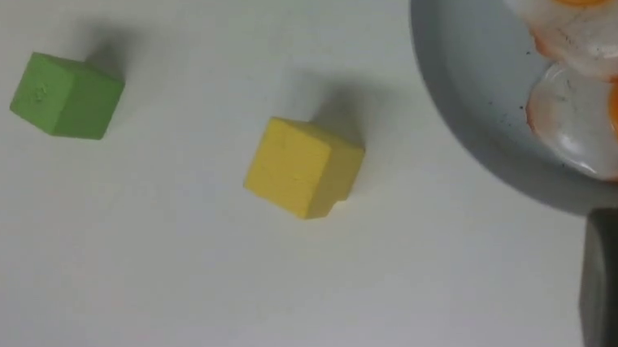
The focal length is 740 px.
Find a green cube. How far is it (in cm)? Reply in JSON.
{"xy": [68, 94], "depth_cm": 37.2}
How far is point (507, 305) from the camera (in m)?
0.311
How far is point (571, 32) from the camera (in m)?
0.298
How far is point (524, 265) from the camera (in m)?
0.311
